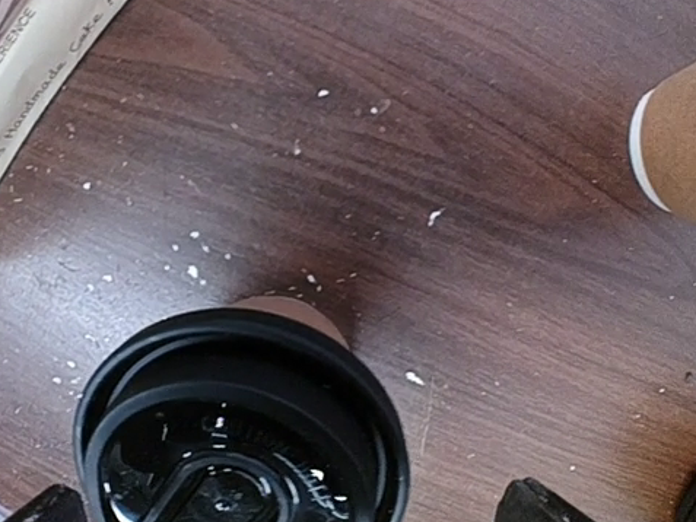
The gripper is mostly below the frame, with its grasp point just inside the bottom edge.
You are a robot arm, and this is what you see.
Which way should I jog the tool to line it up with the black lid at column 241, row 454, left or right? Left.
